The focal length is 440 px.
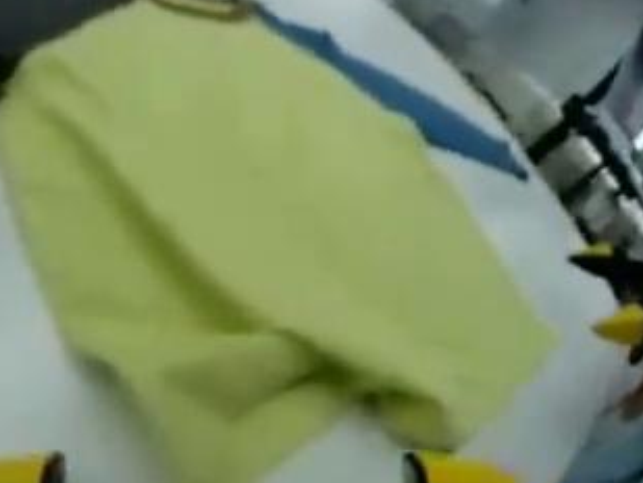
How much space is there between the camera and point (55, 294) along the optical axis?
0.459ft

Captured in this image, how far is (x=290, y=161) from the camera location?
0.273 metres

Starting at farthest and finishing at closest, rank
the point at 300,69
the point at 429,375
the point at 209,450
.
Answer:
the point at 300,69
the point at 429,375
the point at 209,450

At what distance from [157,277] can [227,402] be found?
58 mm

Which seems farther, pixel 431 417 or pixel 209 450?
pixel 431 417

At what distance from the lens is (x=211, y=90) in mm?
276

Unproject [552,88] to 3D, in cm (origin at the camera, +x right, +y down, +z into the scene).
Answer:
(253.8, -162.2, 407.9)

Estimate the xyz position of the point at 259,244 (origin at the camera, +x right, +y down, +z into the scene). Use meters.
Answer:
(-0.030, 0.001, 0.213)

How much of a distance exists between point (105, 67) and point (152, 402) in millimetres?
206

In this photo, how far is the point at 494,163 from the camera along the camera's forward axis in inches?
21.42

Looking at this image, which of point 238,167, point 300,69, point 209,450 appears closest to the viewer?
point 209,450

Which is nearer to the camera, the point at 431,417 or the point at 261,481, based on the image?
the point at 261,481

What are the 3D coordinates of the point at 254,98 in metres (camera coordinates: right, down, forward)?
(-0.044, -0.100, 0.297)

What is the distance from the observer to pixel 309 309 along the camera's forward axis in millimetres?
206

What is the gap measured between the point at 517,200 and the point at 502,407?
33.0cm

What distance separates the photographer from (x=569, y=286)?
47.3 centimetres

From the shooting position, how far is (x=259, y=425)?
0.157 m

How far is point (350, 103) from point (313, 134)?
0.093 metres

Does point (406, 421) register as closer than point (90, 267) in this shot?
No

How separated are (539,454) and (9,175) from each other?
355 millimetres

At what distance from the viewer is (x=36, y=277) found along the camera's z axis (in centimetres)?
14.0

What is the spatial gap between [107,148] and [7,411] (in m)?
0.131

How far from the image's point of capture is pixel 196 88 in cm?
26.8
